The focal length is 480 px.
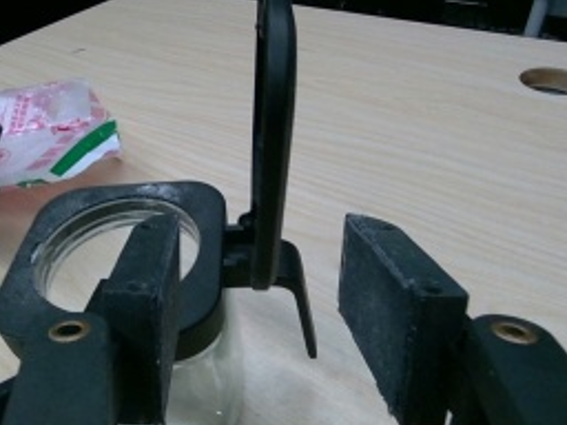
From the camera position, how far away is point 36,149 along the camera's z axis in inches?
11.34

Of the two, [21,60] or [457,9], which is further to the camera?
[457,9]

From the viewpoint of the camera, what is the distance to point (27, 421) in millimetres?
49

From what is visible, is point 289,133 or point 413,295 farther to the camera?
point 289,133

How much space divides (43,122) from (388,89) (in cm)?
27.4

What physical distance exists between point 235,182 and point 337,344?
13.7 centimetres

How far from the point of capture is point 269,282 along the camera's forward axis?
0.122 m

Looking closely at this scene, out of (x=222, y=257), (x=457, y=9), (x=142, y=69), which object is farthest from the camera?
(x=457, y=9)

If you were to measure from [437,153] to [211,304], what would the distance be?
24.6 cm

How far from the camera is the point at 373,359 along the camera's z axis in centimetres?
8.8

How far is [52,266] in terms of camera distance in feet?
0.542

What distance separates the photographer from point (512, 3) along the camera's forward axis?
5.651ft

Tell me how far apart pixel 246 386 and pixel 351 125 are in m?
0.226

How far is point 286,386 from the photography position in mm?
209

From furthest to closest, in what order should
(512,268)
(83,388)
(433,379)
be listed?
(512,268)
(433,379)
(83,388)

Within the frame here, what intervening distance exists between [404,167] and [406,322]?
0.265 meters

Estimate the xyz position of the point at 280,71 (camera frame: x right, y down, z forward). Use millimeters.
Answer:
(-1, -25, 88)

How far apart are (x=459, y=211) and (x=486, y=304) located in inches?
2.70

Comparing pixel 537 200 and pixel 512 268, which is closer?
pixel 512 268

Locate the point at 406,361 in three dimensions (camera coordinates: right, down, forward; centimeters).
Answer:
(1.9, 2.3, 7.6)

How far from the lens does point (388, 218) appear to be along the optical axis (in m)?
0.292

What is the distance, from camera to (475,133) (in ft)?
1.177

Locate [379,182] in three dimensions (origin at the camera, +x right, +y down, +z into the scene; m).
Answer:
(0.060, -0.019, 0.318)
